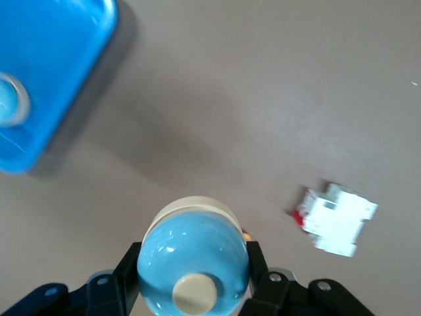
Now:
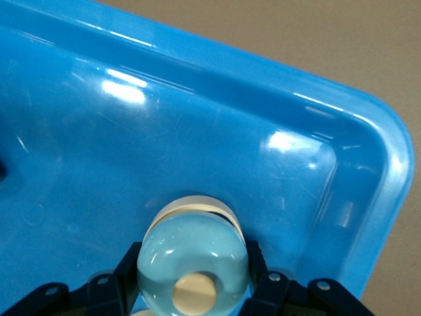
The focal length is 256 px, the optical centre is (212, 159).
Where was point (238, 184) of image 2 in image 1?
[59, 18]
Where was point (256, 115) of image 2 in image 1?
out of view
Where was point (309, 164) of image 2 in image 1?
[93, 18]
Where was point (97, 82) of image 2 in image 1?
out of view
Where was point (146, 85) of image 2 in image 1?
out of view
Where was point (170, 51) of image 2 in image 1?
out of view
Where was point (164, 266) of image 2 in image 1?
moved
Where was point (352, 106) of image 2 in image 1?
out of view
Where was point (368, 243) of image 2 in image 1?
[91, 49]
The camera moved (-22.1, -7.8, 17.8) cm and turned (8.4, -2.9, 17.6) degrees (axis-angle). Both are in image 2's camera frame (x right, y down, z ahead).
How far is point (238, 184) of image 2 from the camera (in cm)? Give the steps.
In image 1: (59, 18)
Lens distortion: small
Without the rotation = (59, 18) rotated by (-8.4, 2.9, -17.6) degrees = (56, 112)
Parallax in x = 56 - 238 = -182 px
Pixels from centre = 56 - 212 = -156 px
Depth = (focal length × move right - pixels from centre × move ahead) / parallax = (256 × (-22.1) - (-156) × 17.8) / (-182) = (-5657.6 - (-2776.8)) / (-182) = -2880.8 / (-182) = 15.8 cm
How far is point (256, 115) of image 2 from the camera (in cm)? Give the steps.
In image 1: out of view, so can't triangulate
Depth ≈ 15.0 cm
